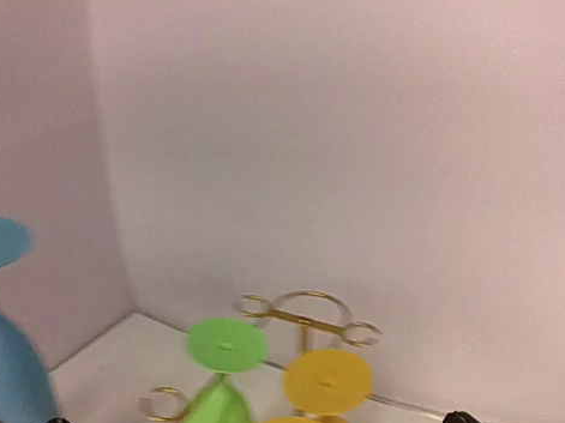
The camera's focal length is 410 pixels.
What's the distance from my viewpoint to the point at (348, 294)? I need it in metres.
about 0.675 metres
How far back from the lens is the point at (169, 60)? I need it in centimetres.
about 68.0 centimetres
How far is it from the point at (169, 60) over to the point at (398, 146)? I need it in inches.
about 16.5 inches
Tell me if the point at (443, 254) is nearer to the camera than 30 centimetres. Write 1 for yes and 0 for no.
0
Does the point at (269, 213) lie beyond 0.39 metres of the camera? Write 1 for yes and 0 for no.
1
